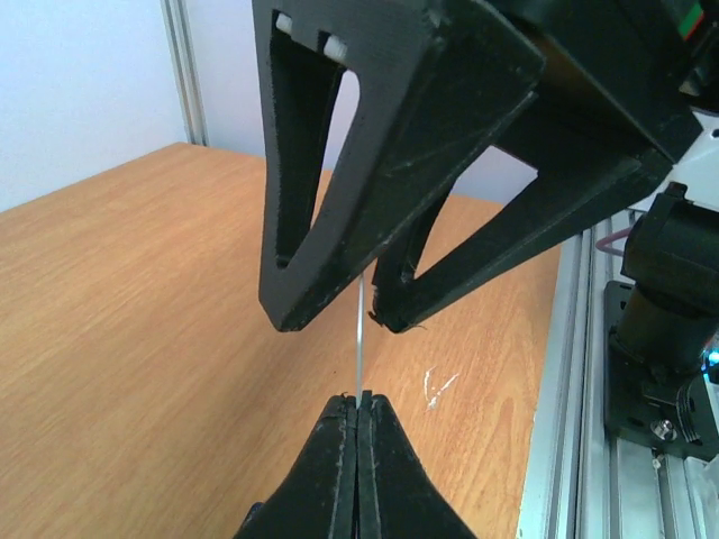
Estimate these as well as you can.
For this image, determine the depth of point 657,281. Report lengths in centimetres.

31.1 centimetres

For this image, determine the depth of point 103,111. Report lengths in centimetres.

69.8 centimetres

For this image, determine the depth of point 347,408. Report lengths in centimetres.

8.8 centimetres

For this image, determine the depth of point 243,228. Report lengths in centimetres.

56.3 centimetres

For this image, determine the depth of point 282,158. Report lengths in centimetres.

10.0 centimetres

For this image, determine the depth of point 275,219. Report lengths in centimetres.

10.5 centimetres

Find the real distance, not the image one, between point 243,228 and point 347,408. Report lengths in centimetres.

50.1 centimetres

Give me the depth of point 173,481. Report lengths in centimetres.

28.3 centimetres

